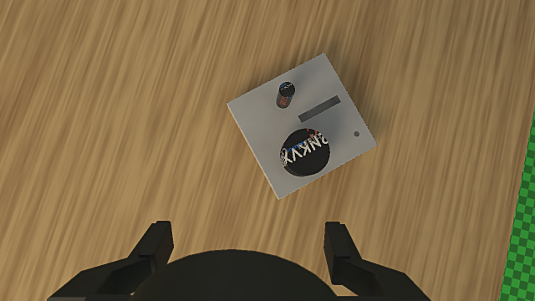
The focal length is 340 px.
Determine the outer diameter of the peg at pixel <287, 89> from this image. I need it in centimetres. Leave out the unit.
1.2

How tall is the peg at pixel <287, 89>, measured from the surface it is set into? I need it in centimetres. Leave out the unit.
3.5

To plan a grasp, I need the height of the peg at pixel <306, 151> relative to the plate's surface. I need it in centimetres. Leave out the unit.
2.9

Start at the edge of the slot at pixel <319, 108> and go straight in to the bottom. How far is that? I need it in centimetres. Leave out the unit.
1.0

